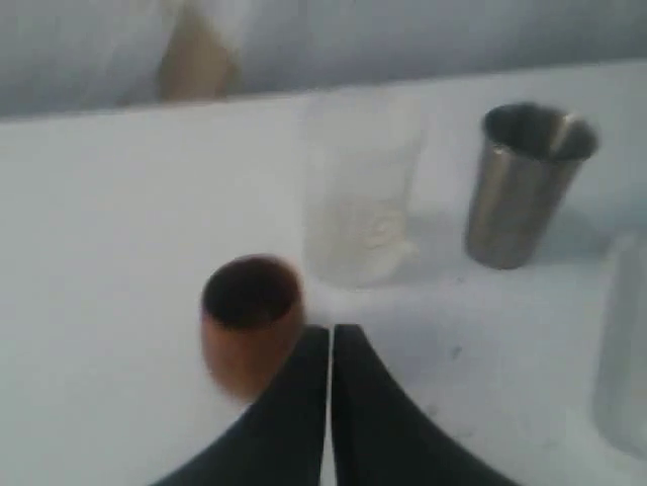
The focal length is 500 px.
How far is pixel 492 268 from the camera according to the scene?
45.7cm

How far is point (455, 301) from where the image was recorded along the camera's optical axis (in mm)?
431

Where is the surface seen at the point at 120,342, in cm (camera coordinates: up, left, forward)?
(-9.9, 16.5, 40.8)

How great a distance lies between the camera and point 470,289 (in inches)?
17.35

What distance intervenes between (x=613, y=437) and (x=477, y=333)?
0.11 metres

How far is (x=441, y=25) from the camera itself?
738 mm

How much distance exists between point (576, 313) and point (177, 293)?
34.2 cm

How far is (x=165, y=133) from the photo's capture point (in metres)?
0.66

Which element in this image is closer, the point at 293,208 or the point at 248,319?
the point at 248,319

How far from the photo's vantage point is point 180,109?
2.304ft

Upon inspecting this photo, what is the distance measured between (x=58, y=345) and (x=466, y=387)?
1.061ft

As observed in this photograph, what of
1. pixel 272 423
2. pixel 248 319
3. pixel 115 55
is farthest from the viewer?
pixel 115 55

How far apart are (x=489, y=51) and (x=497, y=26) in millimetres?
37

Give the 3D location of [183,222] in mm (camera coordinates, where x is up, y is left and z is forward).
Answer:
(-1, 145, 518)

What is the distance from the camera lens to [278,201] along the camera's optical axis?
1.765 ft

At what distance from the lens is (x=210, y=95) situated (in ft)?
2.47

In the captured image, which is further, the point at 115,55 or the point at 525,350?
the point at 115,55

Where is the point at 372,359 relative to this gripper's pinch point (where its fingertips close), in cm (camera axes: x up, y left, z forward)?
(0.5, -0.8, -2.2)

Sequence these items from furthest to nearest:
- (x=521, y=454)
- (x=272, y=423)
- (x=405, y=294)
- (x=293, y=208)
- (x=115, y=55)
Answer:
(x=115, y=55)
(x=293, y=208)
(x=405, y=294)
(x=521, y=454)
(x=272, y=423)

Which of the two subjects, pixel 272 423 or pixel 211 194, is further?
pixel 211 194

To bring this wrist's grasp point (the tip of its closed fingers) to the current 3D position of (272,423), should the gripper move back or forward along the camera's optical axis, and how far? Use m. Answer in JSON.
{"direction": "back", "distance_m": 0.045}

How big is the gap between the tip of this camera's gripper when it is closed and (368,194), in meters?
0.26

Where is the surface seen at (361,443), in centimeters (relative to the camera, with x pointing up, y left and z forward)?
(-3.1, -0.5, 6.9)

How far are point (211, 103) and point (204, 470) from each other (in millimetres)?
699

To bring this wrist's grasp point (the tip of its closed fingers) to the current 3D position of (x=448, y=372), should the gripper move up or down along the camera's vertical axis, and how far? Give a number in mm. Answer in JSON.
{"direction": "down", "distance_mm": 83}

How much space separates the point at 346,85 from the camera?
77.4 cm

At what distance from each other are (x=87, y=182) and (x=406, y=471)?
0.59 metres
